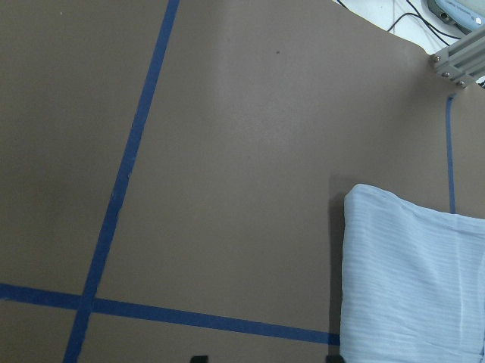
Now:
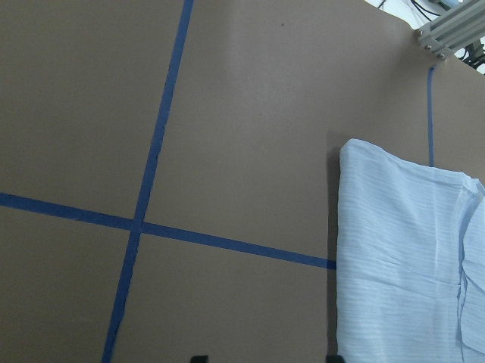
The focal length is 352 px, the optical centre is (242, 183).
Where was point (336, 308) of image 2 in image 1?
out of view
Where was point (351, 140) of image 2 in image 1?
[357, 186]
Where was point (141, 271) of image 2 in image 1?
out of view
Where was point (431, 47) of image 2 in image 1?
[449, 74]
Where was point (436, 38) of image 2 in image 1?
[455, 65]
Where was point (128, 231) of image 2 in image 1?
[74, 311]
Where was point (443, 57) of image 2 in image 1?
[463, 85]
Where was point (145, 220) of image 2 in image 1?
[98, 296]
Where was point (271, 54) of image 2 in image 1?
[264, 86]
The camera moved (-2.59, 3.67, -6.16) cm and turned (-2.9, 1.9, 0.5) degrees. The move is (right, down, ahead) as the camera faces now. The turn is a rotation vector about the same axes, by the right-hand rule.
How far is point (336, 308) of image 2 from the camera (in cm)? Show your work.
In image 1: out of view, so can't triangulate
Depth by eye: about 38.9 cm
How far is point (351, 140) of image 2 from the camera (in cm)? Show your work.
In image 1: (357, 186)
Lens distortion: small
Without the rotation = (357, 186) rotated by (2.9, -1.9, -0.5) degrees = (344, 167)
Shift in y = 167 - 140 = 27 px
Pixels from centre = 167 - 183 = -16 px
Depth = (focal length * move down - pixels from centre * move ahead) / shift = (352 * 3.67 - (-16) * (-6.16)) / 27 = (1291.84 - 98.56) / 27 = 1193.28 / 27 = 44.2 cm
